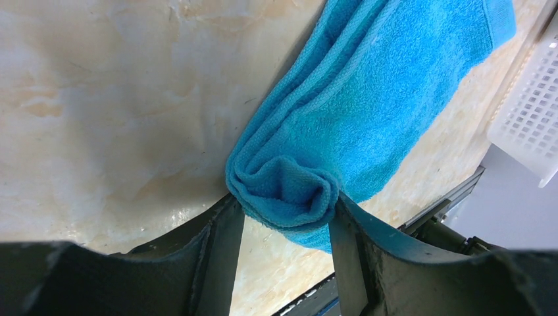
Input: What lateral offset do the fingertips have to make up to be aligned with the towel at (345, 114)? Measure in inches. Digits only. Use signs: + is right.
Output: 1.3
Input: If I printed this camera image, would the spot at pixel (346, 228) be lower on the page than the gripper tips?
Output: yes
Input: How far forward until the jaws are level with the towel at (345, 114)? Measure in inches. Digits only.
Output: 1.3
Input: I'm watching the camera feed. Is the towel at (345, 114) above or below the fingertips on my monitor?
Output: above
